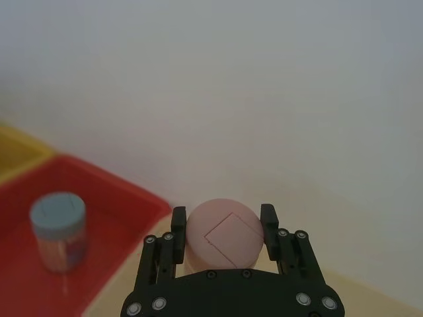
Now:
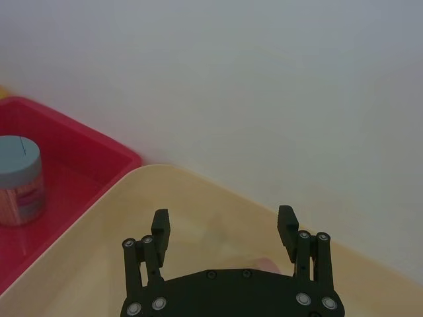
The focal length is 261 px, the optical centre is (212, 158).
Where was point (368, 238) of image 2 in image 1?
[389, 277]
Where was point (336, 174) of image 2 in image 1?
[350, 216]
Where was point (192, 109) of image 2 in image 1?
[214, 162]
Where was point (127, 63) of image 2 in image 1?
[156, 125]
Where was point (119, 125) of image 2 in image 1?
[149, 176]
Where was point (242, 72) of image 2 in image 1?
[257, 130]
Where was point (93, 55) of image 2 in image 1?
[127, 119]
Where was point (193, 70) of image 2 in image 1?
[214, 130]
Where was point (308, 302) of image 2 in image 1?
on the gripper
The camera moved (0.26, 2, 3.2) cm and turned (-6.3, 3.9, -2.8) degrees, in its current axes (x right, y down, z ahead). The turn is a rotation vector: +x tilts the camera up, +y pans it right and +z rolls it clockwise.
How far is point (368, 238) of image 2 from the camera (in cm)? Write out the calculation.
In image 1: (389, 277)
Lens distortion: small
Corrected for the turn = (389, 277) rotated by (6.3, -3.9, 2.8) degrees = (353, 247)
Parallax in x = 353 − 368 = -15 px
Pixels from centre = 353 − 212 = 141 px
Depth = (focal length × move right − pixels from centre × move ahead) ÷ parallax = (261 × 0.26 − 141 × 3.2) ÷ (-15) = (67.86 − 451.2) ÷ (-15) = -383.34 ÷ (-15) = 25.6 cm
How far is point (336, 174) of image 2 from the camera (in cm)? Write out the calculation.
In image 1: (350, 216)
Lens distortion: small
Corrected for the turn = (350, 216) rotated by (6.3, -3.9, 2.8) degrees = (324, 191)
Parallax in y = 191 − 174 = 17 px
Pixels from centre = 191 − 158 = 33 px
Depth = (focal length × move down − pixels from centre × move ahead) ÷ parallax = (261 × 2 − 33 × 3.2) ÷ 17 = (522 − 105.6) ÷ 17 = 416.4 ÷ 17 = 24.5 cm
